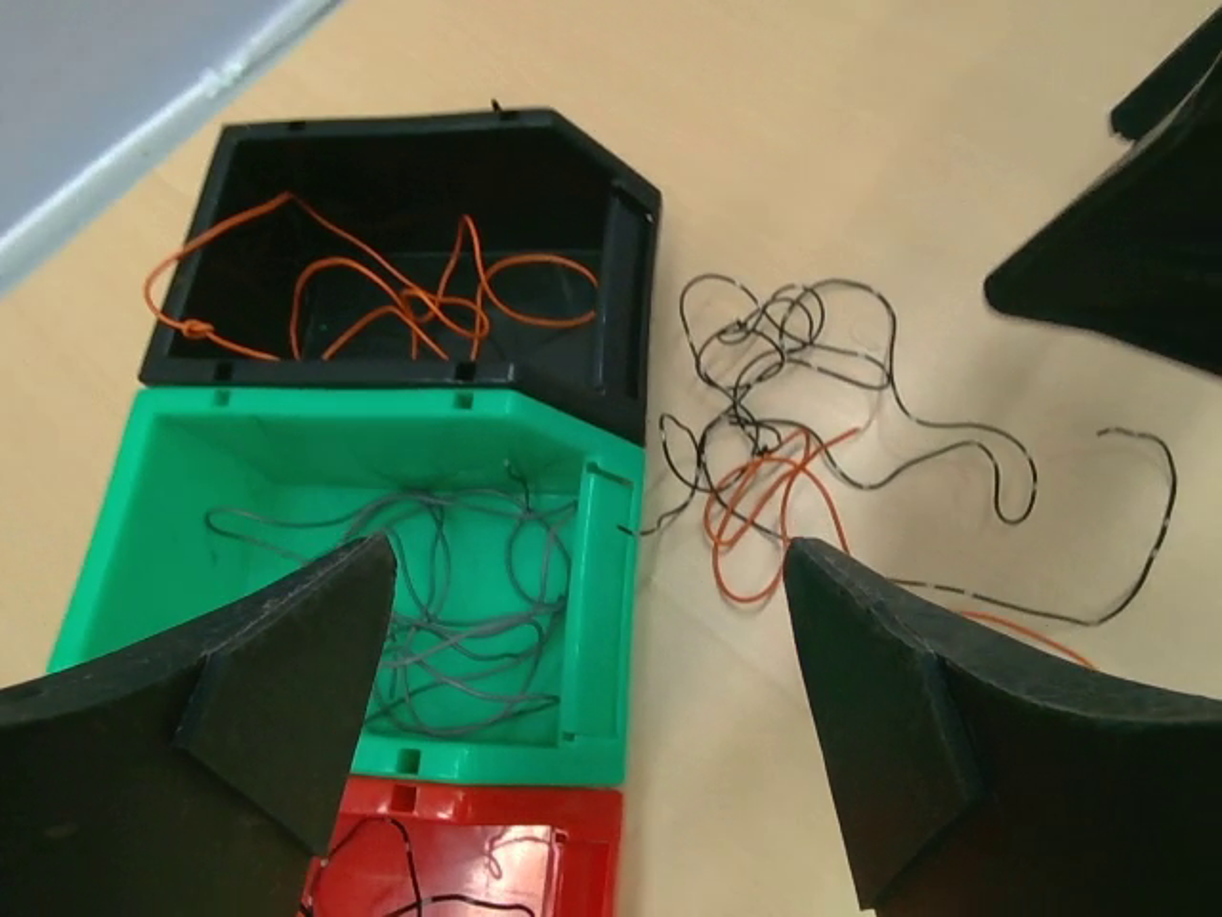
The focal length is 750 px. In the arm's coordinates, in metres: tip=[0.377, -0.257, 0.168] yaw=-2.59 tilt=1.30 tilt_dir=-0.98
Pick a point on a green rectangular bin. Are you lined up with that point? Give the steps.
Green rectangular bin: pixel (277, 453)
Spot straight below the gripper: (658, 664)
Offset right in the image ~ -0.141 m
Offset up in the image ~ 0.075 m
Image right, in the arm's axes = (cos(yaw), sin(yaw)) = (cos(-2.59), sin(-2.59)) = (-0.852, -0.524)
Image up, in the arm's axes = (-sin(yaw), cos(yaw)) = (0.524, -0.852)
Move = offset right * image right + offset up * image up = -0.141 * (-0.852, -0.524) + 0.075 * (0.524, -0.852) = (0.159, 0.010) m
Goal = tip + move = (0.377, -0.257) + (0.159, 0.010) = (0.536, -0.247) m
Distance to move = sqrt(0.159**2 + 0.010**2) = 0.159 m
Lined up (within 0.02 m)? 0.159 >= 0.02, so no
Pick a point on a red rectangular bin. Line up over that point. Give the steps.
Red rectangular bin: pixel (527, 851)
Spot straight below the gripper: (658, 664)
Offset right in the image ~ -0.049 m
Offset up in the image ~ -0.064 m
Image right, in the arm's axes = (cos(yaw), sin(yaw)) = (cos(-2.59), sin(-2.59)) = (-0.852, -0.524)
Image up, in the arm's axes = (-sin(yaw), cos(yaw)) = (0.524, -0.852)
Move = offset right * image right + offset up * image up = -0.049 * (-0.852, -0.524) + (-0.064) * (0.524, -0.852) = (0.008, 0.080) m
Goal = tip + move = (0.377, -0.257) + (0.008, 0.080) = (0.385, -0.177) m
Distance to move = sqrt(0.008**2 + 0.080**2) = 0.080 m
Lined up to begin with (within 0.02 m)? 0.080 >= 0.02, so no
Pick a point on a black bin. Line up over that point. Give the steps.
Black bin: pixel (396, 182)
Spot straight below the gripper: (658, 664)
Offset right in the image ~ -0.100 m
Offset up in the image ~ 0.192 m
Image right, in the arm's axes = (cos(yaw), sin(yaw)) = (cos(-2.59), sin(-2.59)) = (-0.852, -0.524)
Image up, in the arm's axes = (-sin(yaw), cos(yaw)) = (0.524, -0.852)
Move = offset right * image right + offset up * image up = -0.100 * (-0.852, -0.524) + 0.192 * (0.524, -0.852) = (0.186, -0.111) m
Goal = tip + move = (0.377, -0.257) + (0.186, -0.111) = (0.563, -0.368) m
Distance to move = sqrt(0.186**2 + (-0.111)**2) = 0.217 m
Lined up to begin with (within 0.02 m)? 0.217 >= 0.02, so no
